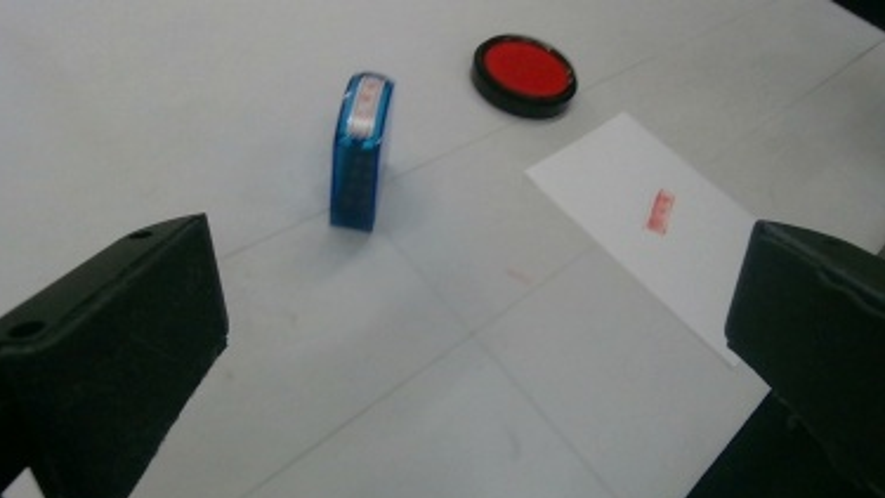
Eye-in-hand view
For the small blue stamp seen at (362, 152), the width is 2.0cm.
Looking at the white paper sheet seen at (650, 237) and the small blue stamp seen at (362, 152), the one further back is the white paper sheet.
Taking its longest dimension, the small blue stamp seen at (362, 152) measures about 7.0cm.
